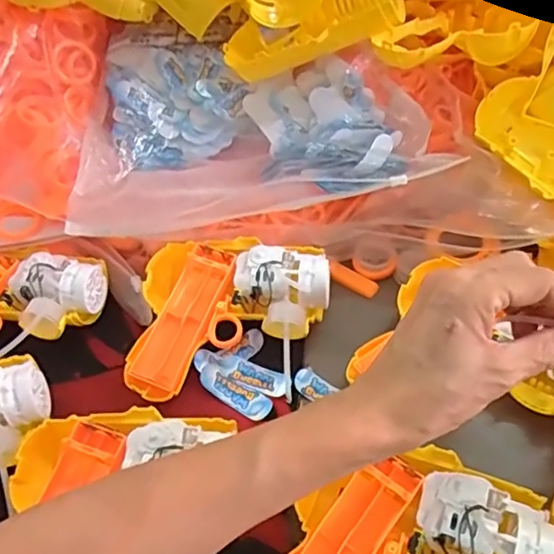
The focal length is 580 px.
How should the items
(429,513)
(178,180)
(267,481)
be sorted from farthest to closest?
(178,180) → (429,513) → (267,481)

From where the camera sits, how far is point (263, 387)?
0.40 metres

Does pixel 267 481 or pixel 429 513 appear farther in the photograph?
pixel 429 513

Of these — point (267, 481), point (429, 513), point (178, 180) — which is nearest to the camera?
point (267, 481)

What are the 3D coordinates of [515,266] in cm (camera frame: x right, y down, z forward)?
(11.7, -0.5, 28.5)

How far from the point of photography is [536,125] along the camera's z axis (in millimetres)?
436

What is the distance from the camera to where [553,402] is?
361mm

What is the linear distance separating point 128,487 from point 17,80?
340 mm

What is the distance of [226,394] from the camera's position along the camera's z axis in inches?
15.76

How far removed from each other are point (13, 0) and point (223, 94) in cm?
17.5

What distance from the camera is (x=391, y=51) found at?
39.8 cm

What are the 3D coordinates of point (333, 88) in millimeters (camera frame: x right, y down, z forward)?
(43, -145, 447)

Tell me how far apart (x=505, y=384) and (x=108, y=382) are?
0.26m

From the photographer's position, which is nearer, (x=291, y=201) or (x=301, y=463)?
(x=301, y=463)

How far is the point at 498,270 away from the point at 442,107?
233 millimetres

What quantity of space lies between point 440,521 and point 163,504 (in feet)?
0.51

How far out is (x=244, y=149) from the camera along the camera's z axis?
462 mm

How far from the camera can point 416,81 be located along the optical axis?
491mm

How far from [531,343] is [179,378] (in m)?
0.22

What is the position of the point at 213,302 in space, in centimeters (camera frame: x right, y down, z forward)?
(-4.5, 1.8, 41.3)

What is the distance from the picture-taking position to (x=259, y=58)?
415 mm

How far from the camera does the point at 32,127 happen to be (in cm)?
45.2

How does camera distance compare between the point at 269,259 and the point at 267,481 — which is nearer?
the point at 267,481
